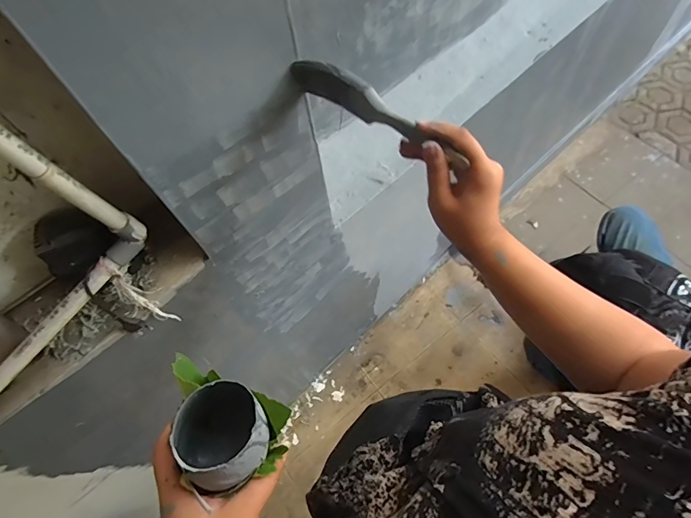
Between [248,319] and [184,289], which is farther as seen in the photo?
[248,319]

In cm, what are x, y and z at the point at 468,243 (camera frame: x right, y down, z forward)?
(12.9, -1.6, 43.1)

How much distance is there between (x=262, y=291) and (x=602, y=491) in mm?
647

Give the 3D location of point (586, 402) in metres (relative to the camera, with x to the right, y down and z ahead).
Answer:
(0.160, 0.095, 0.273)

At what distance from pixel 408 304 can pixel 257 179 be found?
3.535 ft

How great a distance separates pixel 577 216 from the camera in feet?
5.553

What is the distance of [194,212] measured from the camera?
1.727 feet

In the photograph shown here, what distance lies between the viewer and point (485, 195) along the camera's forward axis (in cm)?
40.1

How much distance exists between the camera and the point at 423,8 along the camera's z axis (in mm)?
814

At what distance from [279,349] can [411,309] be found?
0.508 m

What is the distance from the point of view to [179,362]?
0.385m

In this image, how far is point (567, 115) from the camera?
157.9 centimetres

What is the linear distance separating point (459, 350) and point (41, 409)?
123.4 centimetres

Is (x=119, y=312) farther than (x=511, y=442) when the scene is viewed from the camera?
Yes

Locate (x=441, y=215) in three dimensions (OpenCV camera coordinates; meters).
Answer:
(0.100, -0.045, 0.426)

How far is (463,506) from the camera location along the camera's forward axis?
9.81 inches

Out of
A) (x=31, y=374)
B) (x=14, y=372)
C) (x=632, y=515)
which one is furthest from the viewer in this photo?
(x=31, y=374)

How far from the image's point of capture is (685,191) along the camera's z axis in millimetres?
1676

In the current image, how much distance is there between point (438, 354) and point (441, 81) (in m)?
0.925

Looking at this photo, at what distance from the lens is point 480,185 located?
0.397 m

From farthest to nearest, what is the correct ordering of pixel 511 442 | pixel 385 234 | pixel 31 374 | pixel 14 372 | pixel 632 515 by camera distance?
pixel 385 234, pixel 31 374, pixel 14 372, pixel 511 442, pixel 632 515

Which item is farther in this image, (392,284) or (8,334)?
(392,284)

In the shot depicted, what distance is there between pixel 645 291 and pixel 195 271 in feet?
2.893
